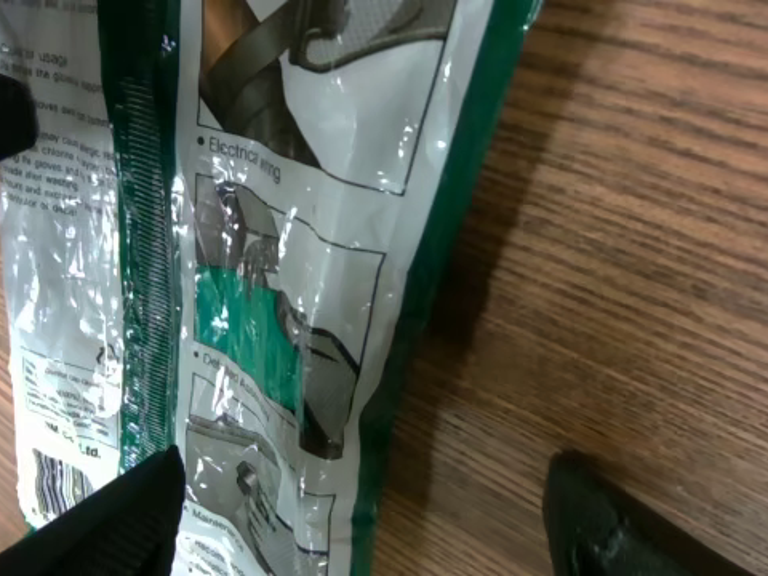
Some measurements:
To list the barcode seen at [61, 485] after the package seen at [236, 191] when naming things across the image from one edge to the other, which edge, left or right, do you begin at?
right
Turn this photo 90° to the right: does the barcode seen at [61, 485] end up above or below the package seen at [236, 191]?
above
If a waterline drawn on the image rose steadily from its bottom edge, which of the barcode seen at [61, 485] or the package seen at [236, 191] would it reach last?
the package
If your eyes travel down the frame, which of the package seen at [236, 191] or the barcode seen at [61, 485] is the final one they meet?
the barcode
